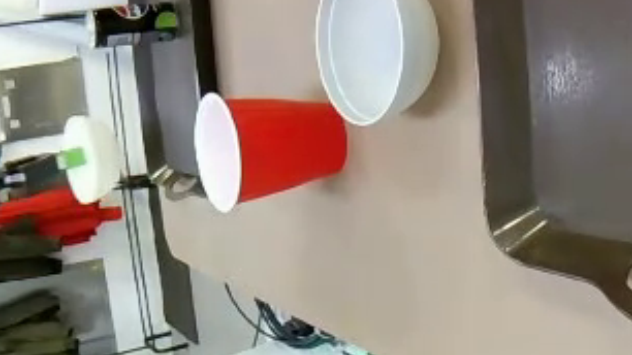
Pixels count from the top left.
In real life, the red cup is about 13.0 cm long.
